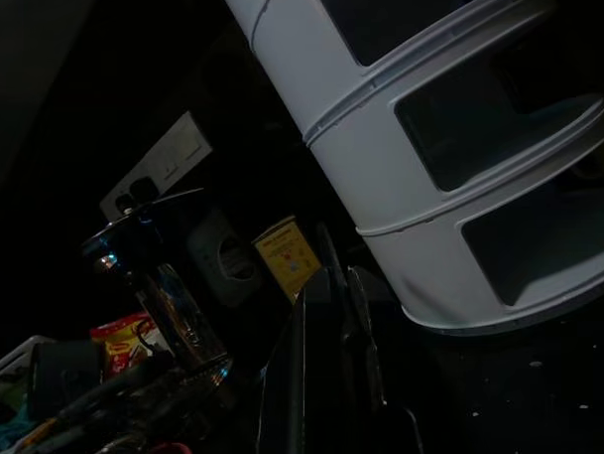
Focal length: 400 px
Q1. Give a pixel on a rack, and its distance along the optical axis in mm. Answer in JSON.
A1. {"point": [426, 177], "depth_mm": 300}

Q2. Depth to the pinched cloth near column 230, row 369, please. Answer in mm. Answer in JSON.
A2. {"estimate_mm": null}

